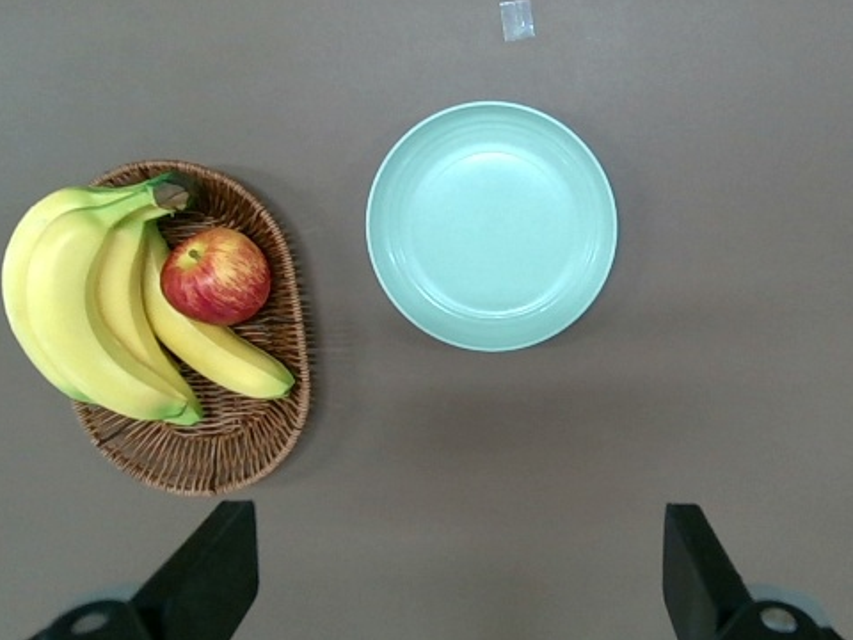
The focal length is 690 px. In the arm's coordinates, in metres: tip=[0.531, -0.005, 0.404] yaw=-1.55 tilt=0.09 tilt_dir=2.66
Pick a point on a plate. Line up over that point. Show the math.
Plate: at (489, 224)
Where the gripper would land: (516, 248)
Gap right in the picture ≈ -0.022 m
Gap up in the picture ≈ 0.019 m
Picture right, in the arm's axes = (cos(yaw), sin(yaw)) = (cos(-1.55), sin(-1.55)) = (0.021, -1.000)
Picture up, in the arm's axes = (-sin(yaw), cos(yaw)) = (1.000, 0.021)
Move = gap right * picture right + gap up * picture up = -0.022 * (0.021, -1.000) + 0.019 * (1.000, 0.021) = (0.019, 0.022) m
Goal = tip + move = (0.531, -0.005) + (0.019, 0.022) = (0.550, 0.017) m
Distance to move = sqrt(0.019^2 + 0.022^2) = 0.029 m
Lined up before moving (within 0.02 m)? 0.029 >= 0.02, so no
